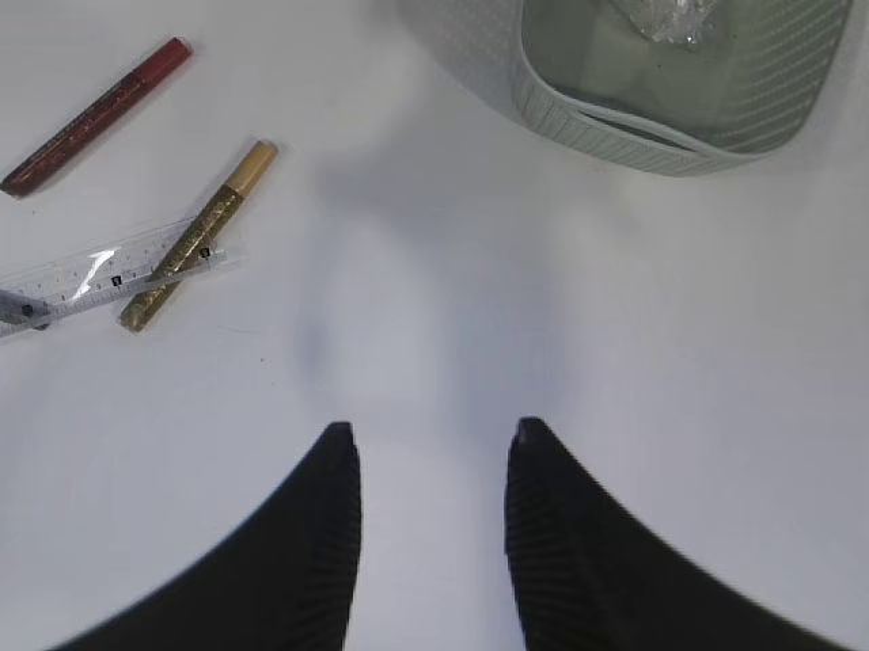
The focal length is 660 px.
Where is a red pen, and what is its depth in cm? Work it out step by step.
Location: (160, 64)
Opposite edges: (9, 193), (185, 43)
Span in the image = sqrt((185 - 9)**2 + (193 - 43)**2) = 231 px
Actual span ~ 13.0 cm
Distance = focal length * actual span / span in the image = 660 * 13.0 / 231 = 37.1 cm
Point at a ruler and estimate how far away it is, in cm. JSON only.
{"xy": [113, 271], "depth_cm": 38.1}
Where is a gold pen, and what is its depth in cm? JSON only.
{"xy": [224, 204], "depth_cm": 38.0}
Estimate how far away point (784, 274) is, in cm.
40.2
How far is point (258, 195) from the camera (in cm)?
39.3
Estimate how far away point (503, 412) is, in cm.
38.8
